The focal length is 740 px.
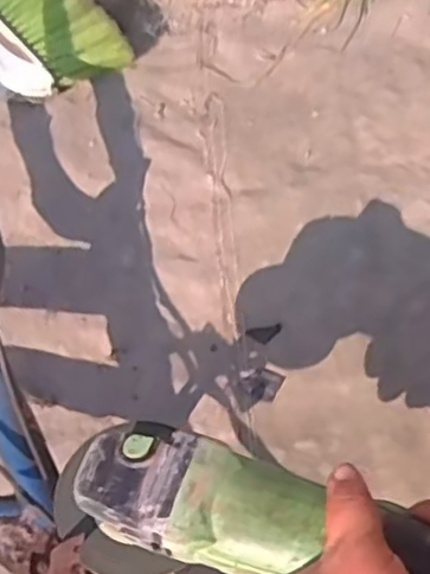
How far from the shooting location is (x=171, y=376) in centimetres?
66.5

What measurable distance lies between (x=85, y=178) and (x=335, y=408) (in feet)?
1.180

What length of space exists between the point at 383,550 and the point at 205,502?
9.8 cm

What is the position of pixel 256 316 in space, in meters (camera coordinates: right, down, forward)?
(0.039, 0.028, 0.685)

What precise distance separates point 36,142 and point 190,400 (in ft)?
1.125

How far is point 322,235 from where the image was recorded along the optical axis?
2.360 feet

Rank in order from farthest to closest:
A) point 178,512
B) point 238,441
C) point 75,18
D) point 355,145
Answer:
point 75,18, point 355,145, point 238,441, point 178,512

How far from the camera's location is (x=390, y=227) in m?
0.710

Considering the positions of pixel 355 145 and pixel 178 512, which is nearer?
pixel 178 512

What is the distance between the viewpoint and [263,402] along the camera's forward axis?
2.097 ft

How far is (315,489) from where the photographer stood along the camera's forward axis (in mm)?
396

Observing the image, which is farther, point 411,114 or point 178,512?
point 411,114

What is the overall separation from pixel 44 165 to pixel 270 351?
32.2 centimetres

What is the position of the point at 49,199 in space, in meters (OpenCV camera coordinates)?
(-0.165, -0.083, 0.791)

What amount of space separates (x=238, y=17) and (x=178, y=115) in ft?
0.521

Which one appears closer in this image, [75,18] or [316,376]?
[316,376]

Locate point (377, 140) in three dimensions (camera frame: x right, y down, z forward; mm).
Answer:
(164, -143, 765)

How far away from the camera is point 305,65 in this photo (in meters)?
0.836

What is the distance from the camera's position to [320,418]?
62.0 cm

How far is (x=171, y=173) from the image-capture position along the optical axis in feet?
2.587

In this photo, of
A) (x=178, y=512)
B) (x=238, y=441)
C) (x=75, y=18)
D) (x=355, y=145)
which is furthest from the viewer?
(x=75, y=18)

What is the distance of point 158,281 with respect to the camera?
0.721 meters

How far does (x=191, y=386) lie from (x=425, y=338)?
212 mm
